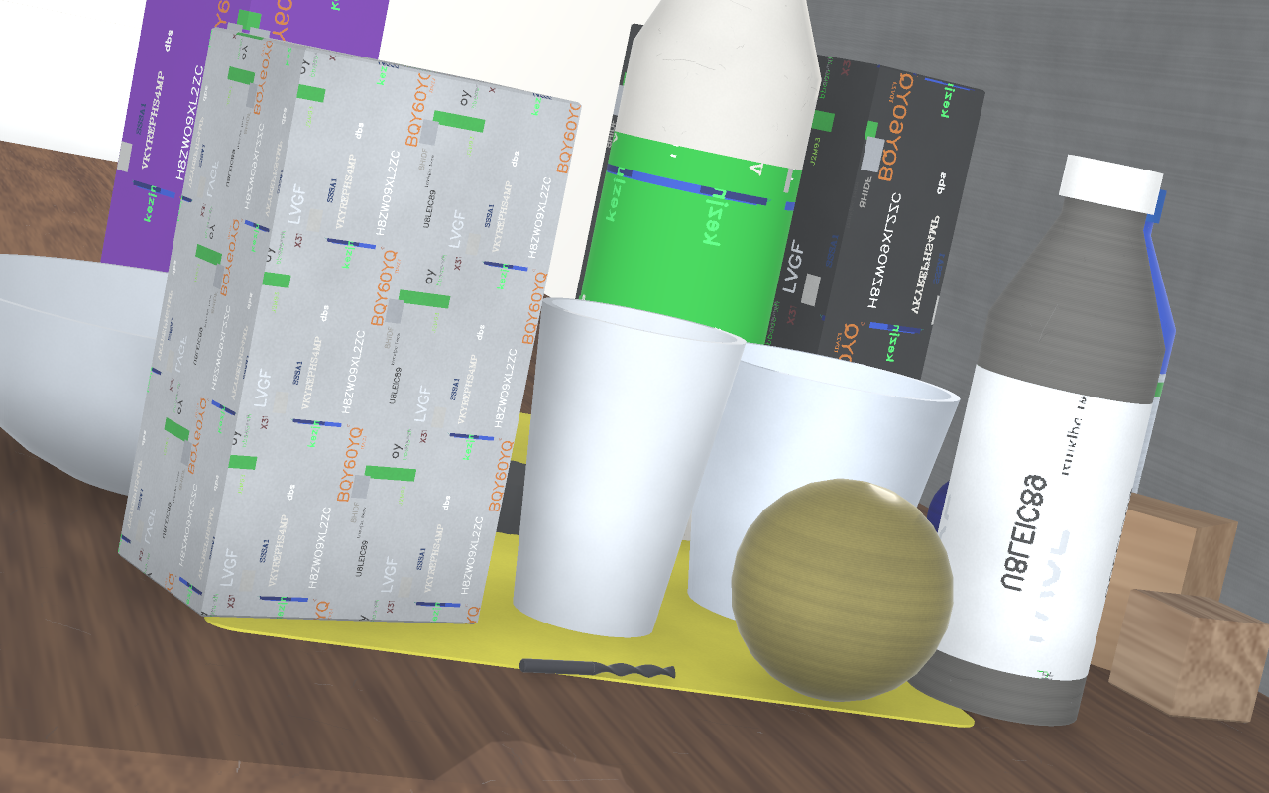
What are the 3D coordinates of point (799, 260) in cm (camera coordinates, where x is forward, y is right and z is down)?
(91.6, 6.8, -5.6)

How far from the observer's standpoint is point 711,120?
84.0 centimetres

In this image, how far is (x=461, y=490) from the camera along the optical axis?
2.151ft

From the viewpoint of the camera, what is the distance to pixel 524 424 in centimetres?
107.1

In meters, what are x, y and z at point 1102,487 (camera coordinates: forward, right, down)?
(0.682, 0.144, 0.028)

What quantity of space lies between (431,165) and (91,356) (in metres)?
0.14

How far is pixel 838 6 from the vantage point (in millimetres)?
2071

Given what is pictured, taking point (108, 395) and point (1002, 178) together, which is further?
point (1002, 178)

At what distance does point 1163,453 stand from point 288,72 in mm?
964

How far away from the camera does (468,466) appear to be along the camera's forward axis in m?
0.66

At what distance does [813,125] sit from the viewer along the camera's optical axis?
915mm

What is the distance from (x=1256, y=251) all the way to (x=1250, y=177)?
51 mm

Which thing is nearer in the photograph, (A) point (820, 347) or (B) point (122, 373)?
(B) point (122, 373)

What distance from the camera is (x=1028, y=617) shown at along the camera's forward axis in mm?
684

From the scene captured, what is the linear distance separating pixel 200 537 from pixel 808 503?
0.17m

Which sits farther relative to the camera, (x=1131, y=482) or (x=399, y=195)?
(x=1131, y=482)

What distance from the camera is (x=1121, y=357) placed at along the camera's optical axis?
0.68 metres
